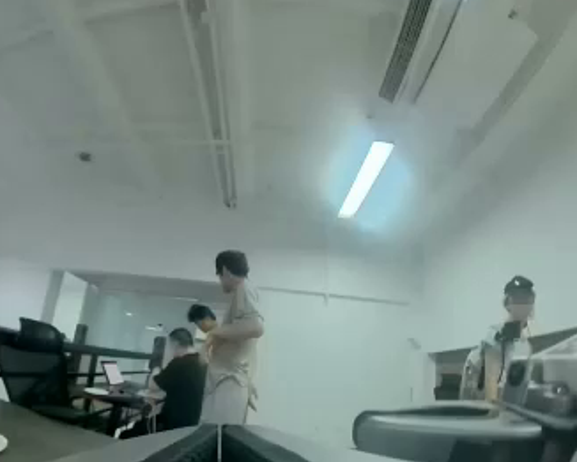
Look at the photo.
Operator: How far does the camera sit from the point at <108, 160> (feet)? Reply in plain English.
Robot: Around 10.9 ft.
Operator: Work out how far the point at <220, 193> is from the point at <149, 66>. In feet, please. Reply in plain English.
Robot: Estimated: 6.2 ft.
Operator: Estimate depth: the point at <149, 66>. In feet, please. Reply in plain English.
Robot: 7.6 ft from the camera.
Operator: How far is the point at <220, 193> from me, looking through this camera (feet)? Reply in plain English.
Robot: That's 12.4 ft.
